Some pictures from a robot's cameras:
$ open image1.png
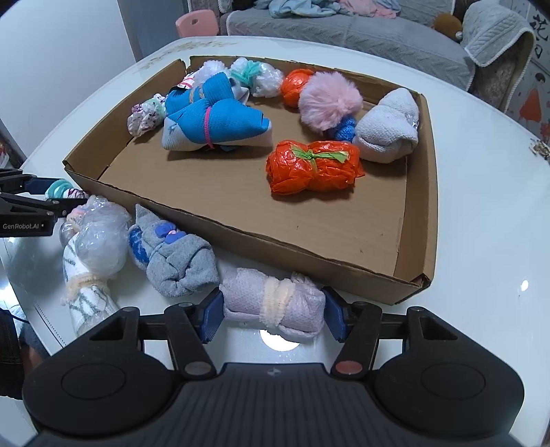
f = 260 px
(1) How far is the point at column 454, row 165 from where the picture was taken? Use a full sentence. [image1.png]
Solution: The distance from the camera to the point at column 454, row 165 is 199 mm.
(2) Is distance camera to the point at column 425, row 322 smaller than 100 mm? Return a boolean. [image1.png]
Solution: True
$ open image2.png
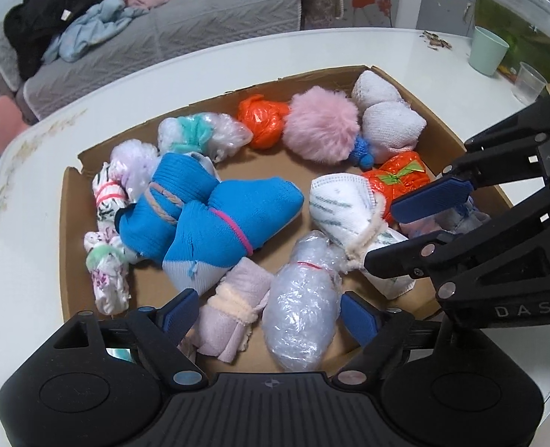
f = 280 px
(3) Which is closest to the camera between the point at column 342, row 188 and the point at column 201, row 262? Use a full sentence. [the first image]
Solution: Between the point at column 342, row 188 and the point at column 201, row 262, the one closer to the camera is the point at column 201, row 262.
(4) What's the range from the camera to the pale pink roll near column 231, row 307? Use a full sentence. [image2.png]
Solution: The camera is separated from the pale pink roll near column 231, row 307 by 157 mm.
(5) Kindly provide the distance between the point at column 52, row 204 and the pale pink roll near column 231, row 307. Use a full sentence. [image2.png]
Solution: The 3D distance between the point at column 52, row 204 and the pale pink roll near column 231, row 307 comes to 257 mm.
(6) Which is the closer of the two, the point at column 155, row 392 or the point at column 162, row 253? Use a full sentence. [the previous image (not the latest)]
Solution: Of the two, the point at column 155, row 392 and the point at column 162, row 253, the one nearest the camera is the point at column 155, row 392.
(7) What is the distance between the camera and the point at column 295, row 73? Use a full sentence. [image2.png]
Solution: Relative to the camera, the point at column 295, row 73 sits at a depth of 328 mm.
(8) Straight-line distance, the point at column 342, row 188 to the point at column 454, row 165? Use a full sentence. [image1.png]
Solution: A straight line from the point at column 342, row 188 to the point at column 454, row 165 would be 132 mm long.
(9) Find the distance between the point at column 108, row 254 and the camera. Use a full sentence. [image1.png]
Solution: From the lens, the point at column 108, row 254 is about 129 mm away.
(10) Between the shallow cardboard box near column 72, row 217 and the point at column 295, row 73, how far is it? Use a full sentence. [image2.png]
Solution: Measured in 3D, the distance from the point at column 295, row 73 to the shallow cardboard box near column 72, row 217 is 309 mm.
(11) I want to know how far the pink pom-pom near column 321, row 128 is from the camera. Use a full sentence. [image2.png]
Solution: The pink pom-pom near column 321, row 128 has a depth from the camera of 208 mm.
